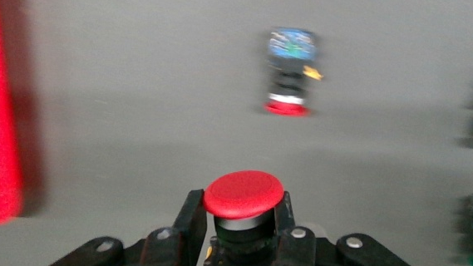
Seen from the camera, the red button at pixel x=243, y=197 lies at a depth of 15 centimeters.
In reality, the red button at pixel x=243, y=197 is 4 centimeters wide.
